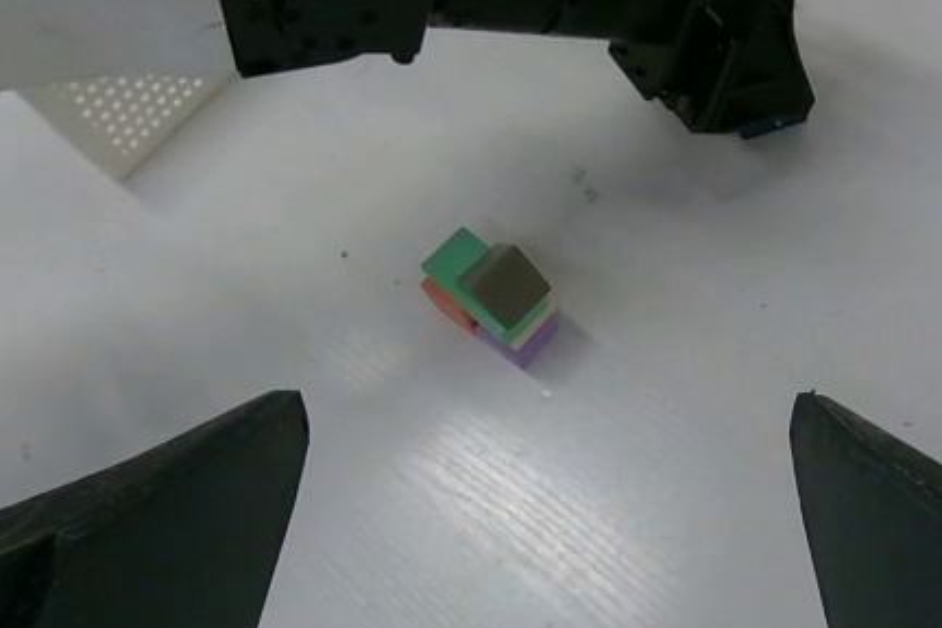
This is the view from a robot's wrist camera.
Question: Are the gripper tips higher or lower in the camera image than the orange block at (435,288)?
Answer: lower

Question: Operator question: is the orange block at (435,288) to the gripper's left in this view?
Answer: yes

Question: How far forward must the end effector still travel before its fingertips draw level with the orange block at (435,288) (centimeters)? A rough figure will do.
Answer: 20cm

